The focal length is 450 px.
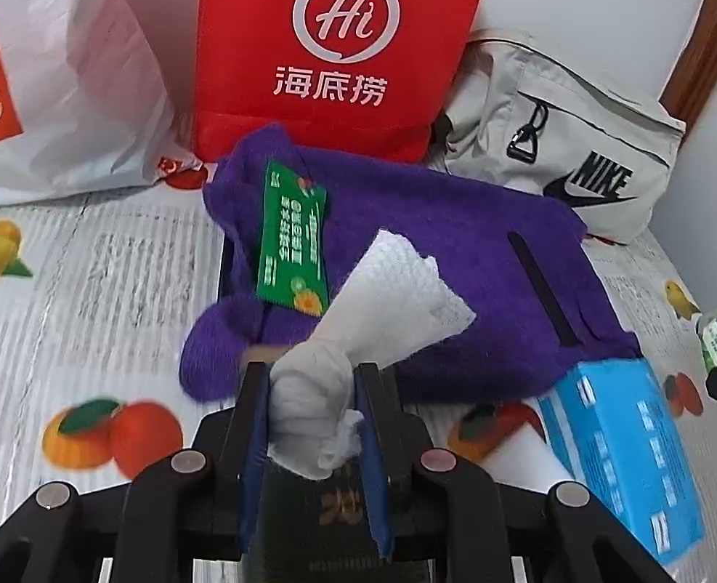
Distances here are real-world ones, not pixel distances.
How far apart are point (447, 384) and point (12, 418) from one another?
266 mm

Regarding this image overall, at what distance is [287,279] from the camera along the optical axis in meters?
0.29

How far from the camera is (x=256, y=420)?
0.09 m

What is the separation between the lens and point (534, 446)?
0.840ft

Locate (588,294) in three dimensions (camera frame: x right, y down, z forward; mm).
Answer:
(216, 6, 381)

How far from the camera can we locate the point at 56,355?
229 mm

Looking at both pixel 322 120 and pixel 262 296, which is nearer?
pixel 262 296

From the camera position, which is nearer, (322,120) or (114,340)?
(114,340)

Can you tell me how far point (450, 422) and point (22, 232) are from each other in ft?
1.13

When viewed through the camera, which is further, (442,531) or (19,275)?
(19,275)

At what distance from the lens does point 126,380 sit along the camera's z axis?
237 mm

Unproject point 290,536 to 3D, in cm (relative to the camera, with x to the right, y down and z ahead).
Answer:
(-2.5, 9.9, 15.9)

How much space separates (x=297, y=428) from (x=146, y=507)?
0.05 m

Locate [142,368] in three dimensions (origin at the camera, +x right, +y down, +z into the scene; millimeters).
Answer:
(-129, 48, 246)

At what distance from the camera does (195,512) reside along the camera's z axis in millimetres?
67

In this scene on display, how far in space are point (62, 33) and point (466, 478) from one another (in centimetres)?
27.9

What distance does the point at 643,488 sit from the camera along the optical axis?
0.22 metres

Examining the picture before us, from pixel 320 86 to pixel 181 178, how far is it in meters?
0.14

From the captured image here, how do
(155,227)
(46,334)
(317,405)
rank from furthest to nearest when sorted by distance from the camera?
1. (155,227)
2. (46,334)
3. (317,405)

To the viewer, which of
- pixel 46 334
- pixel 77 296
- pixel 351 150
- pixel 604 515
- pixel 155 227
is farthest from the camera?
pixel 351 150

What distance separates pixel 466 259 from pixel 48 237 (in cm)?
34.8

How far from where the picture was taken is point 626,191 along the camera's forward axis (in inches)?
17.71

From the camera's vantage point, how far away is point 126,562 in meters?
0.05
